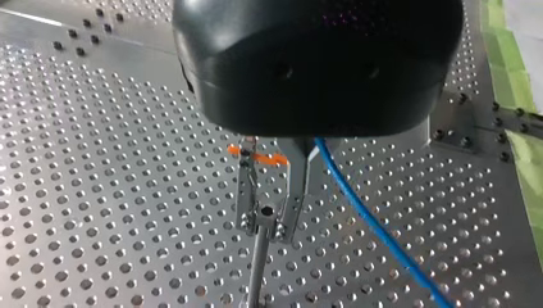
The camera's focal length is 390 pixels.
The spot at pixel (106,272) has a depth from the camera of 12 inches.
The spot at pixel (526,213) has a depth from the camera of 15 inches.
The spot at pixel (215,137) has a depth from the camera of 16 inches.
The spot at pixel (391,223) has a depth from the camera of 14 inches.
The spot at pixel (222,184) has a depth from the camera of 14 inches.
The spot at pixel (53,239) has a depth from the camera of 12 inches.
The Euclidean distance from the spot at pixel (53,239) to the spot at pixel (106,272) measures 2 inches.
